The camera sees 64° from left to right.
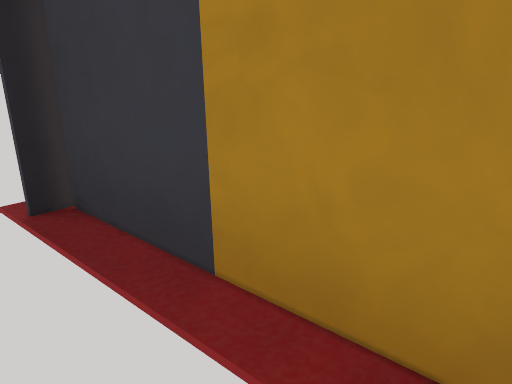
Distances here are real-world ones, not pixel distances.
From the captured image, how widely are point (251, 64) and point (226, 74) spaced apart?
175mm

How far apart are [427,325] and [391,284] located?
0.627ft

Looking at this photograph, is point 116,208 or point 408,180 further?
point 116,208

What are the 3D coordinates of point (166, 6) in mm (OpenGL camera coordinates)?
(-474, 983, -2175)

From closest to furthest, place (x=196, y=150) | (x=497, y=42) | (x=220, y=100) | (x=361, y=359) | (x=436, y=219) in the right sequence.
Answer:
(x=497, y=42), (x=436, y=219), (x=361, y=359), (x=220, y=100), (x=196, y=150)

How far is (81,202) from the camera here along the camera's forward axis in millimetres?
3564

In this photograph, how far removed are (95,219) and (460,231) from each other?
285.1 centimetres

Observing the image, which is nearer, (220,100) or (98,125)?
(220,100)

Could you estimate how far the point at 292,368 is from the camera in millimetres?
1657

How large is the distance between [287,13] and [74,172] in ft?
8.439

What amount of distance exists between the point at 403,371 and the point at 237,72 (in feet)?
4.816

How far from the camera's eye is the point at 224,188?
218.2 cm

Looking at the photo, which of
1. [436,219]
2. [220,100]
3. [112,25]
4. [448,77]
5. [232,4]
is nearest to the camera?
[448,77]

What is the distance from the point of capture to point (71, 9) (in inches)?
114.37

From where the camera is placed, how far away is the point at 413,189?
1.459 m

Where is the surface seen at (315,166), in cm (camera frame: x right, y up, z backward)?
(25.1, 10.8, -173.4)

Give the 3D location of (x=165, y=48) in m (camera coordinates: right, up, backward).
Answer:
(-0.499, 0.790, -2.262)

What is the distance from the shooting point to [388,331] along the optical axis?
5.470 ft

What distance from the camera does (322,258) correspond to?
1822 millimetres

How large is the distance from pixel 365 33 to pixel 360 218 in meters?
0.692

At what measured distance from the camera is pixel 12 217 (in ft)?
11.593

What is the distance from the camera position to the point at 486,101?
4.060 feet
